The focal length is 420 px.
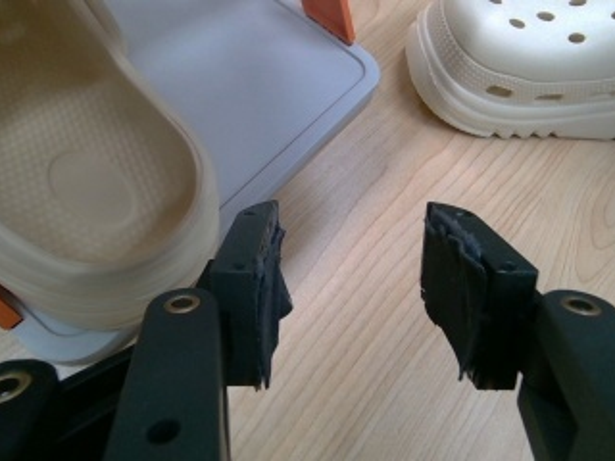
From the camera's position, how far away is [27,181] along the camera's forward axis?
0.156 m

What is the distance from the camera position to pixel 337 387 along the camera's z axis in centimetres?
18.8

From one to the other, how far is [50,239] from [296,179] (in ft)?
0.403

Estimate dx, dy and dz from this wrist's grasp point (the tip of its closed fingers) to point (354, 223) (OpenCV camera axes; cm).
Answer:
(1.5, -0.6, 11.4)

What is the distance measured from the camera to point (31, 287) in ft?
0.434

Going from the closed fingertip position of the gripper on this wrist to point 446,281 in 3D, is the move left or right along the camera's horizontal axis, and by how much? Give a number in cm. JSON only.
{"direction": "right", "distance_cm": 2.1}

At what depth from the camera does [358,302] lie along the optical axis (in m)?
0.207

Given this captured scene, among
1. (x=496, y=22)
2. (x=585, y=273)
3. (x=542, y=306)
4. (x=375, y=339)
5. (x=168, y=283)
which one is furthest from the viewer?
(x=585, y=273)

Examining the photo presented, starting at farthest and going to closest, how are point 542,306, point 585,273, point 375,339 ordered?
point 585,273 → point 375,339 → point 542,306

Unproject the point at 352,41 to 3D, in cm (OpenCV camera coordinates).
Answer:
(2.9, -12.1, 26.5)

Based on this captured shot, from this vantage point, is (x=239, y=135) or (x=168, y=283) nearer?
(x=168, y=283)

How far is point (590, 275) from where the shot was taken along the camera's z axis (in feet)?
0.802

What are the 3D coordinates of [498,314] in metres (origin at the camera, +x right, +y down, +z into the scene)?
(0.036, 0.016, 0.078)

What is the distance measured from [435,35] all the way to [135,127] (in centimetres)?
17.8

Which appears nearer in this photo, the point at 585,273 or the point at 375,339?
the point at 375,339

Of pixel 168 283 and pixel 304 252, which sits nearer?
pixel 168 283

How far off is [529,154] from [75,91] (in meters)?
0.265

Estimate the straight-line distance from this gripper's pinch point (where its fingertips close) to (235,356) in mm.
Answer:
45

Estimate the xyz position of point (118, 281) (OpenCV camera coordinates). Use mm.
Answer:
(-60, 16, 132)

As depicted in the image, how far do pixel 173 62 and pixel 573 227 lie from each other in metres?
0.260

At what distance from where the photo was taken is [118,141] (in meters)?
0.167

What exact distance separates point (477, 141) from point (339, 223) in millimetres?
119

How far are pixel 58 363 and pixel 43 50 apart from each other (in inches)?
5.04

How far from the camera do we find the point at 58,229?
0.149m

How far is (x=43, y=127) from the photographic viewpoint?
0.548ft

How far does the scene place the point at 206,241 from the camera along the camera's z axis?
0.508ft

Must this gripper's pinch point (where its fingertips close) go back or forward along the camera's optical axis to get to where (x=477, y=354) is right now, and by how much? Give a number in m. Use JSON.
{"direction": "back", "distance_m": 0.030}
